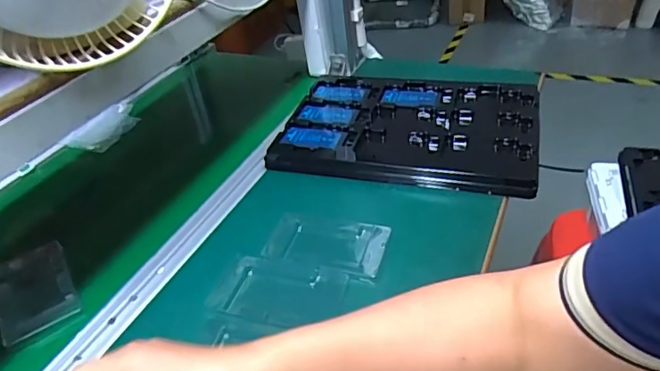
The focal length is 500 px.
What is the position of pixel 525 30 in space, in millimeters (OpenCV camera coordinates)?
(963, -761, 2448)

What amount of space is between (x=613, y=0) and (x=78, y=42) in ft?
7.532

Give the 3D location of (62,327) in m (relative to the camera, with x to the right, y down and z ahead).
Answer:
(-0.264, 0.141, 0.493)

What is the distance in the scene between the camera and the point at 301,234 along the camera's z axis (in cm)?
55.0

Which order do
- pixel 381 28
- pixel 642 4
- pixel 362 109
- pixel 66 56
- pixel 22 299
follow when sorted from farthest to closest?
pixel 381 28
pixel 642 4
pixel 362 109
pixel 22 299
pixel 66 56

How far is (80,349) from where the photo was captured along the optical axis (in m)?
0.471

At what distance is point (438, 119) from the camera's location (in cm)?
67.3

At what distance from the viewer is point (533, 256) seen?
0.922 meters

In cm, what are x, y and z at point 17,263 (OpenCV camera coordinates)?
(-34.5, 8.6, 54.9)

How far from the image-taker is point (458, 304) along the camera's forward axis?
0.363m

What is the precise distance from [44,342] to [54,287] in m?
0.061

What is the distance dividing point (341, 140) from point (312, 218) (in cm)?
15.0

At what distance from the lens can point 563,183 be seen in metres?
0.923

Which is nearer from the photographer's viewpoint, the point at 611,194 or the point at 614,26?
the point at 611,194

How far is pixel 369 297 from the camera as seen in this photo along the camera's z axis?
1.574ft

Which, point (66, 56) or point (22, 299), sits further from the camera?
point (22, 299)

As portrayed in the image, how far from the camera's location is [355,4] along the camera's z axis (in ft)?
2.622

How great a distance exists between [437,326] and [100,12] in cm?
37.6

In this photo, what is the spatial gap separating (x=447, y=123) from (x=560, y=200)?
1.202 ft

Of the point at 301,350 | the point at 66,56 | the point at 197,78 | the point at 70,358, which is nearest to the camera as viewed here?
the point at 301,350

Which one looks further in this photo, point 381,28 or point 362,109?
point 381,28

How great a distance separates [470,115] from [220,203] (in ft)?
1.158
